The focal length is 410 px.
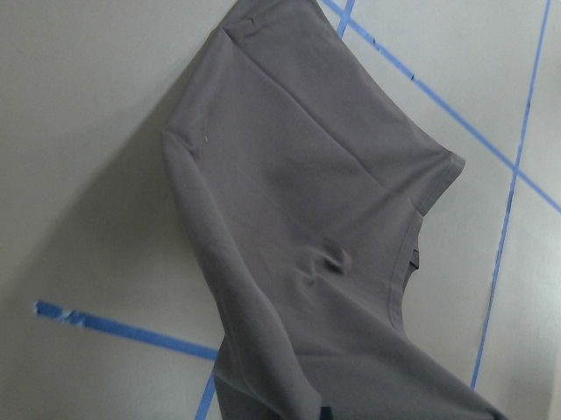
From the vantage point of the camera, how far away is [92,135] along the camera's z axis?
318mm

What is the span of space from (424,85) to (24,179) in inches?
18.74

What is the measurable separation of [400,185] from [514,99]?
0.326 m

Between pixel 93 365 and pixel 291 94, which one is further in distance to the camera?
pixel 291 94

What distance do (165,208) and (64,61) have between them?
5.34 inches

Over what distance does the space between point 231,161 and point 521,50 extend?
599 millimetres

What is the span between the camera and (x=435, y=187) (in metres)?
0.547

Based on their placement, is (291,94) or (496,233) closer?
(291,94)

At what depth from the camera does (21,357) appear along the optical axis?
287 mm

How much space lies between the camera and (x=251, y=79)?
399mm

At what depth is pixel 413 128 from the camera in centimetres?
52.5

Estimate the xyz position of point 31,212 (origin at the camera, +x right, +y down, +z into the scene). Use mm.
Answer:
(-180, 0, 294)

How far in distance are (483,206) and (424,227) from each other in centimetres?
14.0

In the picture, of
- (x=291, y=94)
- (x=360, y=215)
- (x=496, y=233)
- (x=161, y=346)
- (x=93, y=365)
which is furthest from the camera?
(x=496, y=233)

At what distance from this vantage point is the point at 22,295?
289 millimetres

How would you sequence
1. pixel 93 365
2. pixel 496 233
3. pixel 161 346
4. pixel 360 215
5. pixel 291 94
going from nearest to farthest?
pixel 93 365 → pixel 161 346 → pixel 291 94 → pixel 360 215 → pixel 496 233

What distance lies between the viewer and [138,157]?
33.7cm

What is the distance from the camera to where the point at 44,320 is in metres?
0.295

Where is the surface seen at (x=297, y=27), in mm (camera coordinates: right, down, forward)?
(18, -196, 432)

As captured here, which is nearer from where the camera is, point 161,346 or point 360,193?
point 161,346

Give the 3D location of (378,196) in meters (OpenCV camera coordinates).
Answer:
(0.116, -0.019, 0.485)

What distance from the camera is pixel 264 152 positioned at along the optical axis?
0.403 metres

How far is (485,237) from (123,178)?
51.7 centimetres
